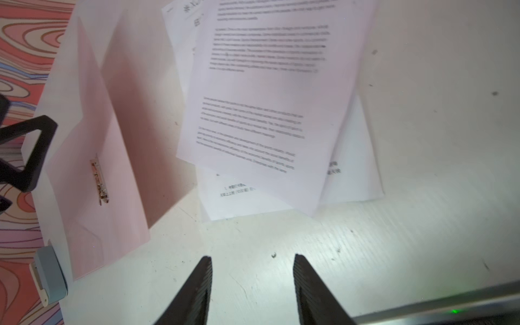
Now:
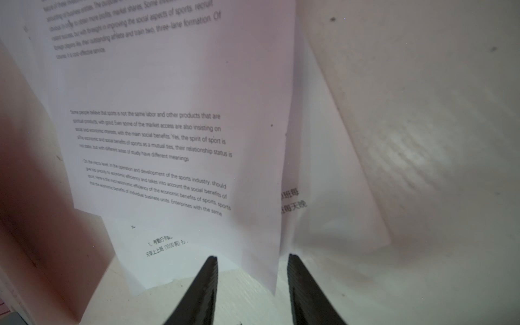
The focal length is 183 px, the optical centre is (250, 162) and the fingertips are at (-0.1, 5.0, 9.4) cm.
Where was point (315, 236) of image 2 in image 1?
[342, 190]
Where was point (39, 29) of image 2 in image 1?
[204, 52]
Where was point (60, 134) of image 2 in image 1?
[187, 109]
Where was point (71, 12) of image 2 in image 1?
[230, 49]
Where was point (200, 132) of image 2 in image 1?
[287, 123]
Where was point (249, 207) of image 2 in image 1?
[306, 169]
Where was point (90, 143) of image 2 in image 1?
[209, 117]
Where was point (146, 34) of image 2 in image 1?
[273, 70]
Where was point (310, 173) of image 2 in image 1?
[346, 154]
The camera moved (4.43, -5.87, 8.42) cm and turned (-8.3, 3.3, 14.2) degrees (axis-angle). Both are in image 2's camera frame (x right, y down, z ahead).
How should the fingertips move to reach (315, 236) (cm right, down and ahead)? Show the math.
In image 1: (342, 190)
Lens distortion: small
Corrected for the turn = (342, 190) rotated by (8.3, -3.3, -14.2) degrees = (330, 142)
Shift in y = 142 − 236 = -94 px
Pixels from centre = 142 − 162 = -20 px
Depth = (focal length × move down − pixels from centre × move ahead) / shift = (183 × (-5.87) − (-20) × 8.42) / (-94) = (-1074.21 − (-168.4)) / (-94) = -905.81 / (-94) = 9.6 cm
Right of the camera ≈ 3.5 cm
Down from the camera ≈ 3.6 cm
Offset = (right, down, depth) − fingertips = (3.5, 3.6, 9.6) − (-0.1, 5.0, 9.4) = (3.6, -1.4, 0.2) cm
Between the fingers? maybe
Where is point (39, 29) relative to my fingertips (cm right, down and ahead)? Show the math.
In image 1: (204, 52)
Lens distortion: small
Corrected for the turn = (204, 52) rotated by (8.3, -3.3, -14.2) degrees = (155, 28)
Shift in x = 155 − 39 = 116 px
Pixels from centre = 155 − 250 = -95 px
Depth = (focal length × move right − pixels from centre × move ahead) / shift = (183 × 4.43 − (-95) × 8.42) / 116 = (810.69 − (-799.9)) / 116 = 1610.59 / 116 = 13.9 cm
Right of the camera ≈ -16.1 cm
Down from the camera ≈ -9.5 cm
Offset = (right, down, depth) − fingertips = (-16.1, -9.5, 13.9) − (-0.1, 5.0, 9.4) = (-16.0, -14.5, 4.5) cm
Between the fingers? no
